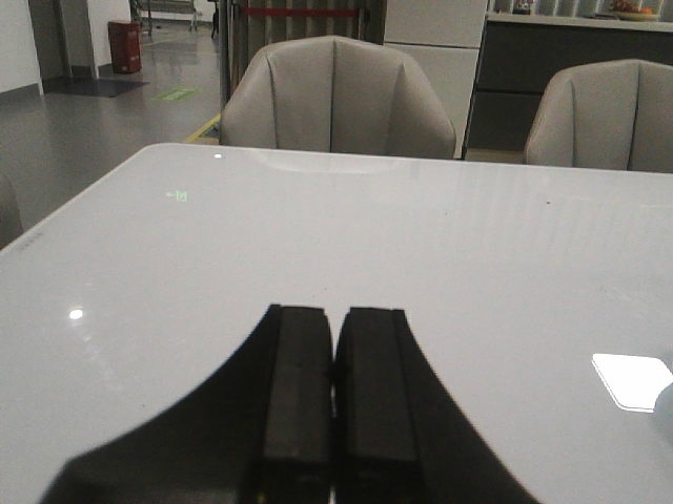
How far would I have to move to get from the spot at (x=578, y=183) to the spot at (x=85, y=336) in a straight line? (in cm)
72.7 centimetres
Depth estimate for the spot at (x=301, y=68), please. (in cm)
111.0 centimetres
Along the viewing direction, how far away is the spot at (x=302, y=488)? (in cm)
7.1 centimetres
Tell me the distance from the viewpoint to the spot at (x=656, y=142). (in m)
1.036 metres
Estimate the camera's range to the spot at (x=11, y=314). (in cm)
42.5 centimetres
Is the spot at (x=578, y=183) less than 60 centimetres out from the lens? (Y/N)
N
